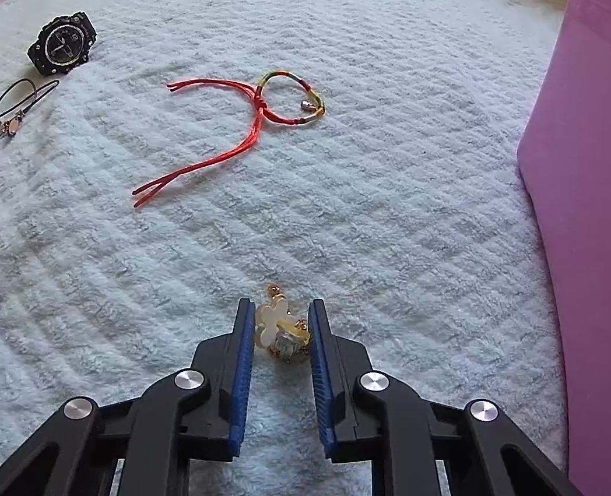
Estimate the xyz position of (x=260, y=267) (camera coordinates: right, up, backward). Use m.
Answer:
(-0.018, -0.008, -0.141)

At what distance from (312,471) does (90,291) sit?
10.7 centimetres

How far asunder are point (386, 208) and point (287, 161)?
0.05m

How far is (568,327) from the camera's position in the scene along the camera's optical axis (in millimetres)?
123

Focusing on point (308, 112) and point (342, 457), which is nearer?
point (342, 457)

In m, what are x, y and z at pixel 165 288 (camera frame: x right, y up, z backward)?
(-0.053, -0.016, -0.130)

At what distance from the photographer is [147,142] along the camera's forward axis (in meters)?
0.18

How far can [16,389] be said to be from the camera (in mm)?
97

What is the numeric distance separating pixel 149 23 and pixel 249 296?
31.8 centimetres

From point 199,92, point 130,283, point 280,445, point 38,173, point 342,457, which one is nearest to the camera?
point 342,457

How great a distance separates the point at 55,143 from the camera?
17.1 centimetres

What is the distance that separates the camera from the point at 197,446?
0.216ft

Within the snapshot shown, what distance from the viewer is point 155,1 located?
0.33 meters

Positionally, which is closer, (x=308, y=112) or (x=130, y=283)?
(x=130, y=283)

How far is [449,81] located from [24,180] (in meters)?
0.30

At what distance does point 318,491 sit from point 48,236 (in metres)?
0.15

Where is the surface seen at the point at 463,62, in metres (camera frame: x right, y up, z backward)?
(0.149, 0.169, -0.276)

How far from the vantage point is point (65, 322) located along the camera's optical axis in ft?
0.38

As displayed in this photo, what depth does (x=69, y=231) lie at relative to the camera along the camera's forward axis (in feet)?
0.46

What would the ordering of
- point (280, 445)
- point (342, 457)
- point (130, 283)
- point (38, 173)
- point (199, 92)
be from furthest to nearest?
point (199, 92) → point (38, 173) → point (130, 283) → point (280, 445) → point (342, 457)

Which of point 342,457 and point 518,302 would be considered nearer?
point 342,457

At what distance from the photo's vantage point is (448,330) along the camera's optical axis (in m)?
0.13

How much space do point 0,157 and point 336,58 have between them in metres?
0.26
